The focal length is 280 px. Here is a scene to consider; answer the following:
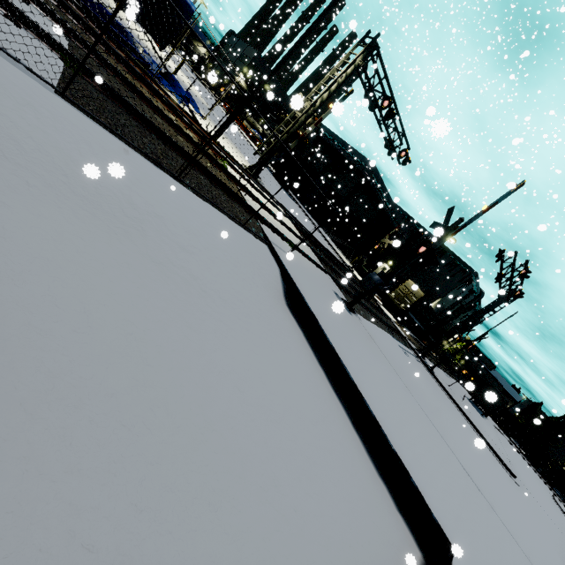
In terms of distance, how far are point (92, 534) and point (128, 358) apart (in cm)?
123

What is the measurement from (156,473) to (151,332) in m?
1.33

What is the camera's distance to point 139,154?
5.19 metres

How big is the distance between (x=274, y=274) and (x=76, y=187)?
14.8 ft

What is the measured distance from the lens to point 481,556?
4.64 metres

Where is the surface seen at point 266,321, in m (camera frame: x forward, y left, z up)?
(5.41, 0.31, -0.75)

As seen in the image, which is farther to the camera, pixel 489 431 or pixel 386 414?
pixel 489 431

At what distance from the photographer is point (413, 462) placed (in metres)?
5.11

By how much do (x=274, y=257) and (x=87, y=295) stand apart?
220 inches

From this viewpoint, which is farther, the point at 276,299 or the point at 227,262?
the point at 276,299

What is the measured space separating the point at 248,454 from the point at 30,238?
9.63 feet

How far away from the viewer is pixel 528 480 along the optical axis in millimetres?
28156

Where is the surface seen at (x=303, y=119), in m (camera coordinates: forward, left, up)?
(15.20, -1.12, 8.76)

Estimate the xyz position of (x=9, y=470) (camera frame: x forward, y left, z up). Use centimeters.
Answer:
(153, 148, -102)

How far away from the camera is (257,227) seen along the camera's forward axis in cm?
843

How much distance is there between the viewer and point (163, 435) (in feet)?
7.64

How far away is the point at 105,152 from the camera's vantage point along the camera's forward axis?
4.21m

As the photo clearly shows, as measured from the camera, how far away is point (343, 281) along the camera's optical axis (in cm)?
770

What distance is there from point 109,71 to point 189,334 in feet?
23.6

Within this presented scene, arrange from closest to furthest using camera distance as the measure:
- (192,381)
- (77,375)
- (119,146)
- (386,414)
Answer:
(77,375)
(192,381)
(119,146)
(386,414)

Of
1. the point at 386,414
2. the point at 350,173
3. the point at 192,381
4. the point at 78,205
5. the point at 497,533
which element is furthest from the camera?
the point at 350,173

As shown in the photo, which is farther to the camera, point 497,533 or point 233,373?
point 497,533

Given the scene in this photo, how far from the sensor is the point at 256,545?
2311mm
